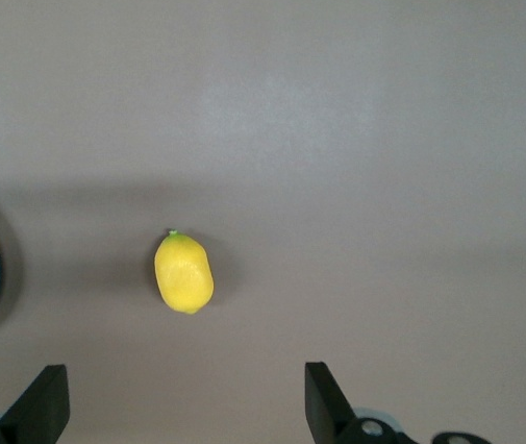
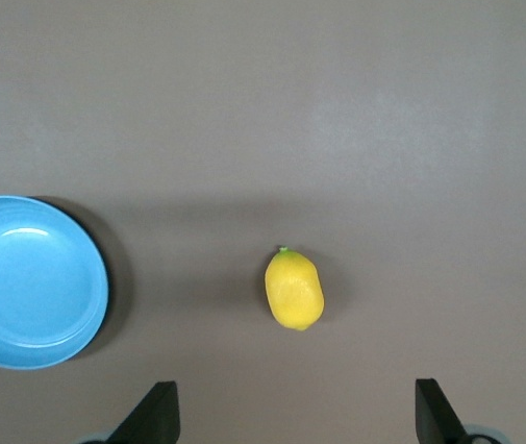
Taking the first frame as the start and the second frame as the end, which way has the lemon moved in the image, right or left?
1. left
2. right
2
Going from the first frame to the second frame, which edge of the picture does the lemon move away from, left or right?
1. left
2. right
1
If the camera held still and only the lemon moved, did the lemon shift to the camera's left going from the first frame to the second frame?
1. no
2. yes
1
